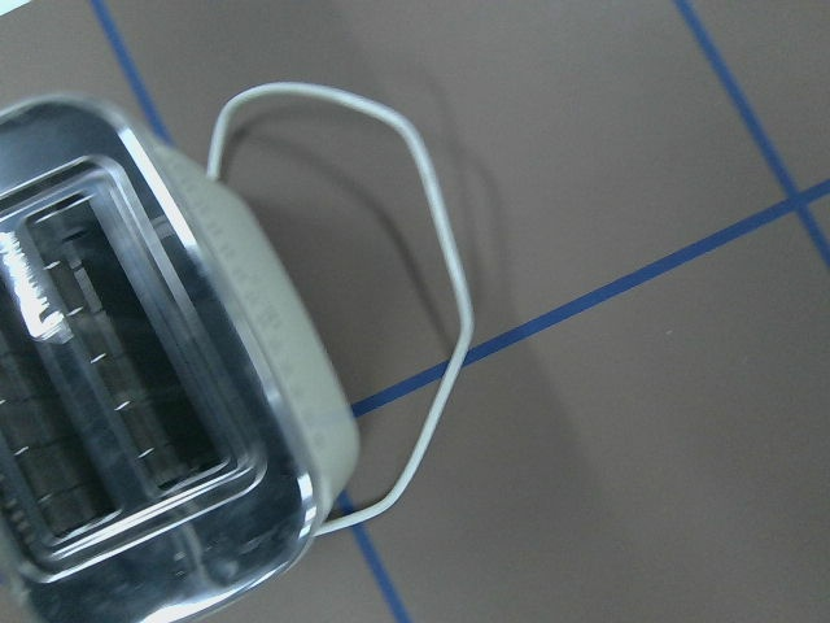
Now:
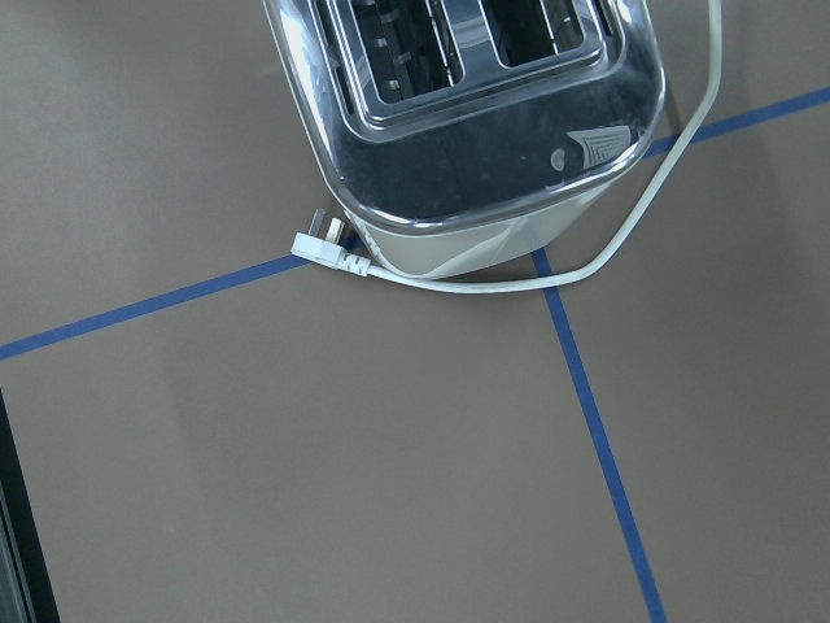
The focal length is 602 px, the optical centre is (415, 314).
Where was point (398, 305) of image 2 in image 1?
hidden
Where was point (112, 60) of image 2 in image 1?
hidden
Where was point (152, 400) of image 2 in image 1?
hidden
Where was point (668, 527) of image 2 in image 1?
out of view
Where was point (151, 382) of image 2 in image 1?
hidden
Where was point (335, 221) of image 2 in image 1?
hidden
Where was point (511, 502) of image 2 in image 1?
out of view
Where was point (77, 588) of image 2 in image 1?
out of view
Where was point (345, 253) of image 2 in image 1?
hidden
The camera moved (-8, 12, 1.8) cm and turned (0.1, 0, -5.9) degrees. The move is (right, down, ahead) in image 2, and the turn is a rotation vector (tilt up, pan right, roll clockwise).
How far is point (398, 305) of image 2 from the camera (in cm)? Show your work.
Same point in image 1: hidden, so can't triangulate
Depth ~ 42.9 cm
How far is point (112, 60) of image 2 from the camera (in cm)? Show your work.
Same point in image 1: hidden, so can't triangulate
Depth ~ 44.8 cm
